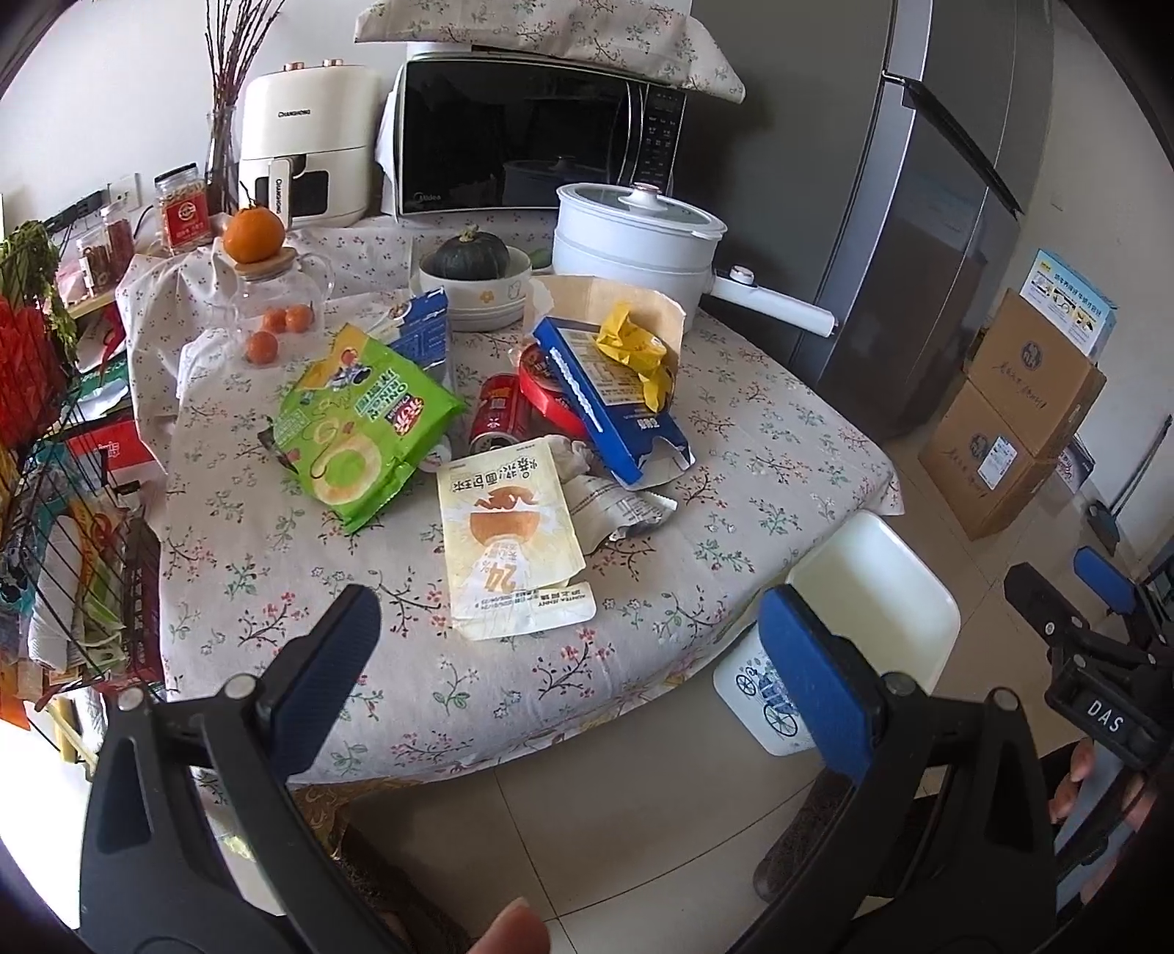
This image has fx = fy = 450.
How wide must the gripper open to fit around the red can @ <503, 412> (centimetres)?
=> Looks like 4.5 centimetres.
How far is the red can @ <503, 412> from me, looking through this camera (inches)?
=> I'd say 14.7 inches.
